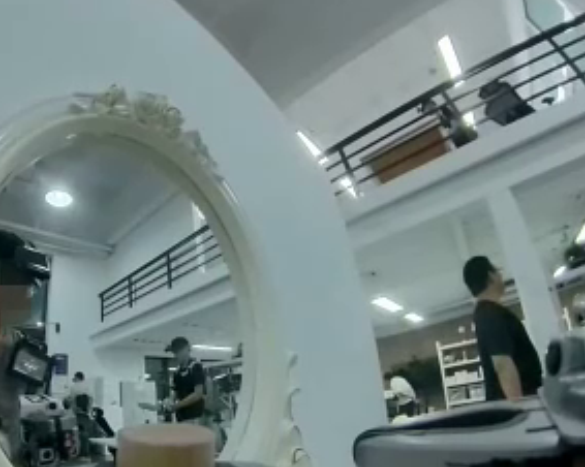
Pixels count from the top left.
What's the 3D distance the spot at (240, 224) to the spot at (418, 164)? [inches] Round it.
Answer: 130 in
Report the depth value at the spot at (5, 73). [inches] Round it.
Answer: 12 in
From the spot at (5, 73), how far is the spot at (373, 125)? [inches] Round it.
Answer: 160 in
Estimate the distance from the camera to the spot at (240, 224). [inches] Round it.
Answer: 24 in
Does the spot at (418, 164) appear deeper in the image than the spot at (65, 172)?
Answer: Yep
